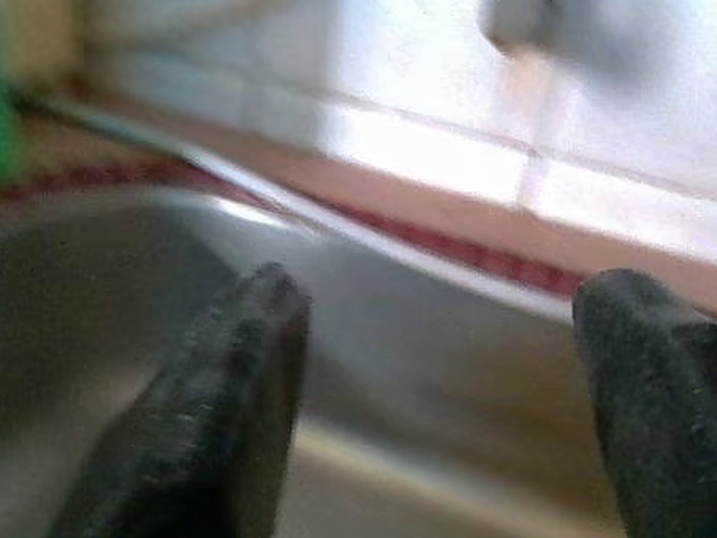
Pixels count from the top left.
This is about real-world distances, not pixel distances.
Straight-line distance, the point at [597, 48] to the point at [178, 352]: three hundred twenty-two millimetres.
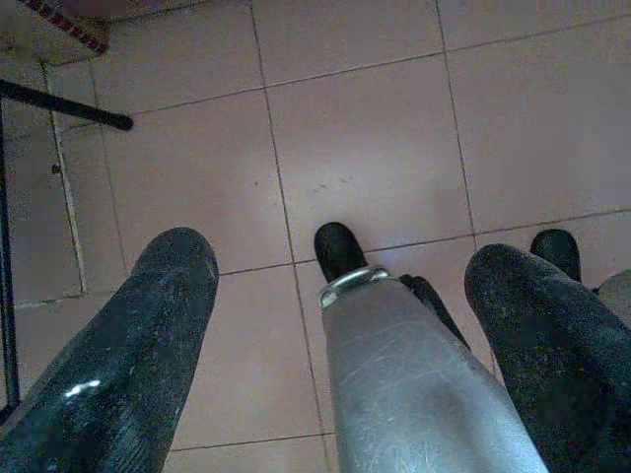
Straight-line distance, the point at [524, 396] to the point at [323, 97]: six hundred nineteen millimetres.
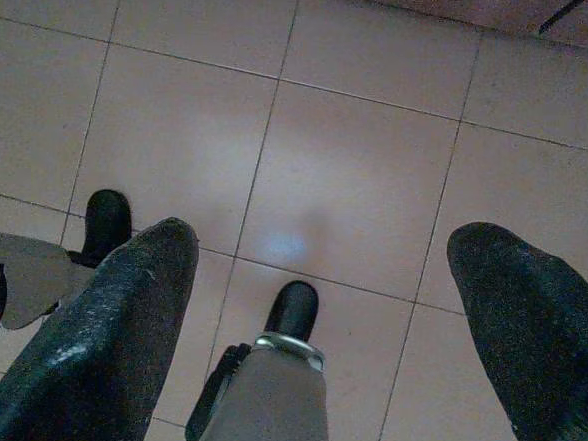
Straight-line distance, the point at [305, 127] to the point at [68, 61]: four hundred eighteen millimetres.
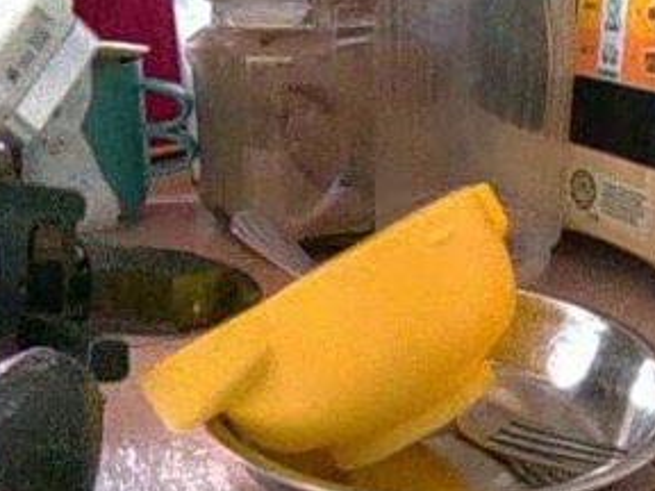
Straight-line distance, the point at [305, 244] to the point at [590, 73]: one hundred sixty-four millimetres.
